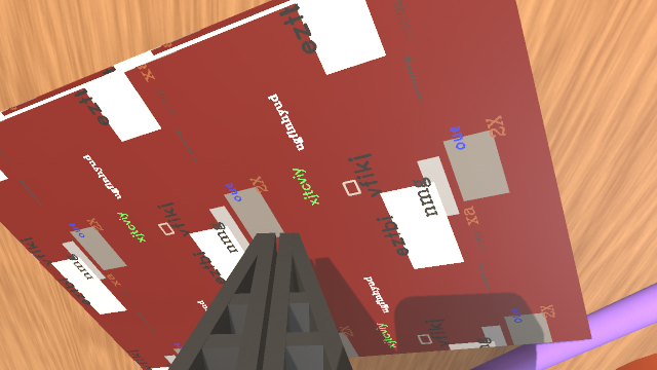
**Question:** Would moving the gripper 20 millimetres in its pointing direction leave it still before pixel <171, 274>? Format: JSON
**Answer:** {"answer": true}

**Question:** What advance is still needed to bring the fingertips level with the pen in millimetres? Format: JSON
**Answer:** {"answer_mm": 14}

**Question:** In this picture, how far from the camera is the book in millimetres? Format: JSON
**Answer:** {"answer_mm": 132}

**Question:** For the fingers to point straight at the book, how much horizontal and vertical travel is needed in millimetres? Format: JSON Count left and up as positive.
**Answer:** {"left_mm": -9, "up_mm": 22}

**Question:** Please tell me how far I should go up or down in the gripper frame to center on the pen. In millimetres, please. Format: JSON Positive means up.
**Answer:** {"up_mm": -36}

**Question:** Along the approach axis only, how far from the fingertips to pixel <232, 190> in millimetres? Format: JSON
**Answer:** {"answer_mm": 26}

